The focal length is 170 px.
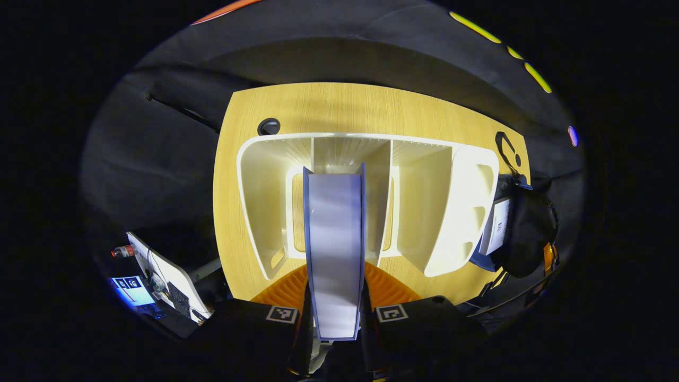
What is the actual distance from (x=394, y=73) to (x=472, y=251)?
44.4 centimetres

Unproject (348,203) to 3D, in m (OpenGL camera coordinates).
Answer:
(0.006, -0.008, -0.111)

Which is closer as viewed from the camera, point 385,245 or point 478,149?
point 478,149

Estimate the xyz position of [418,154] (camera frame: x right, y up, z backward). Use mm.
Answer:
(114, 63, -216)

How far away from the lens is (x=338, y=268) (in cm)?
10.8

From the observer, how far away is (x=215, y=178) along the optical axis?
0.347m

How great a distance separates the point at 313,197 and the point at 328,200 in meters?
0.010

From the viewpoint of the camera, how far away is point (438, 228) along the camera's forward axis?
7.92 inches

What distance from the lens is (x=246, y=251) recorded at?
35.8 centimetres

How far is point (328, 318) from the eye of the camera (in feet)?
0.343

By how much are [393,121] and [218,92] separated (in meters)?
0.497

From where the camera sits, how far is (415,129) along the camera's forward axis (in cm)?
35.8

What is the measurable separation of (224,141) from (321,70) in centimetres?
31.3

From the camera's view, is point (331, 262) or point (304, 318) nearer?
point (304, 318)

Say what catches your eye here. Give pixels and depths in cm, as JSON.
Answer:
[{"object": "cream bookshelf", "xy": [424, 212], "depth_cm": 25.0}]

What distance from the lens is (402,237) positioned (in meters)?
0.347

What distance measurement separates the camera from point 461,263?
0.718 feet

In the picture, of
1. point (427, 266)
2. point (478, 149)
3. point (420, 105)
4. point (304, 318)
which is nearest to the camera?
point (304, 318)
